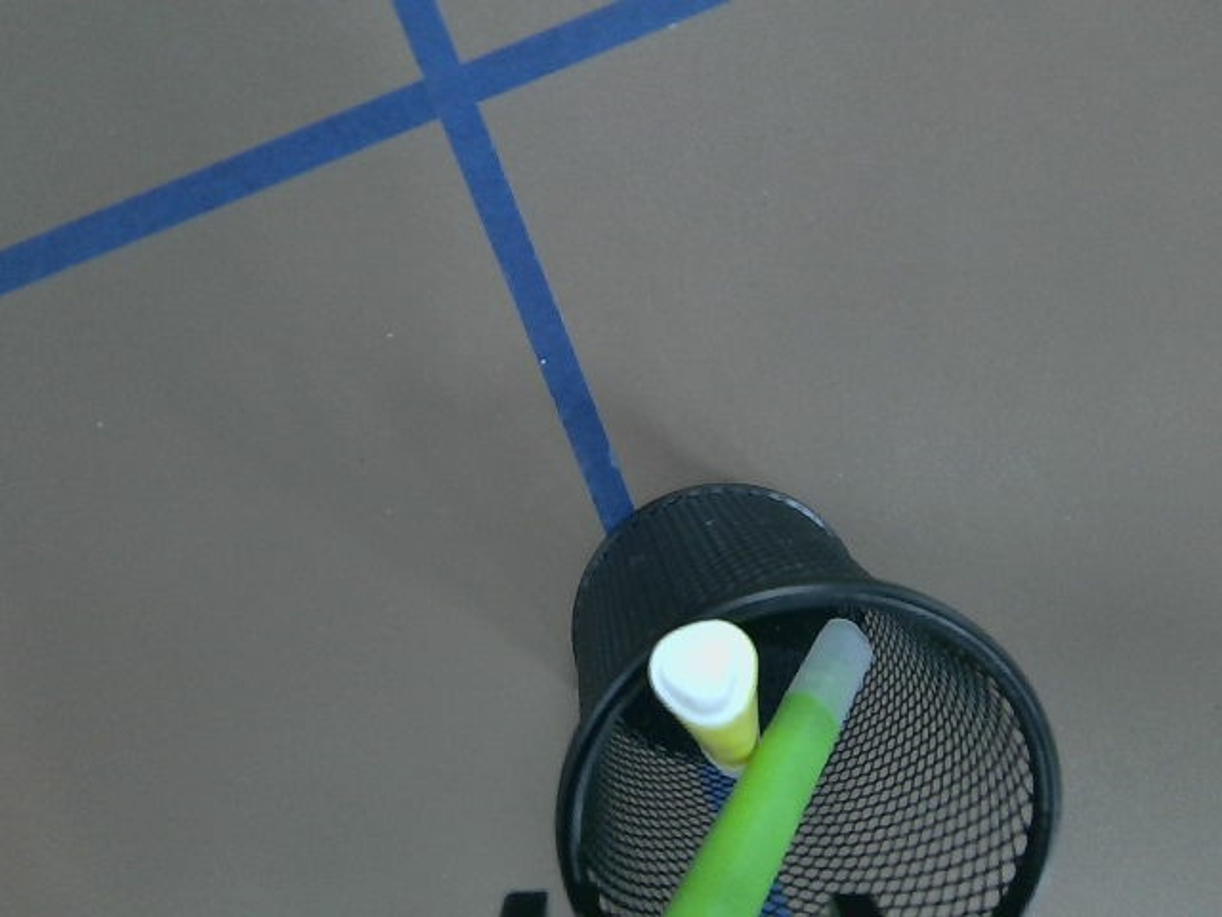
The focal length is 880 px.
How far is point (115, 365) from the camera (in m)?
0.229
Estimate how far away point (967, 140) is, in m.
0.229
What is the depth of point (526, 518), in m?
0.242
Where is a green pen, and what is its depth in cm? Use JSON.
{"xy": [732, 874], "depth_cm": 14.1}
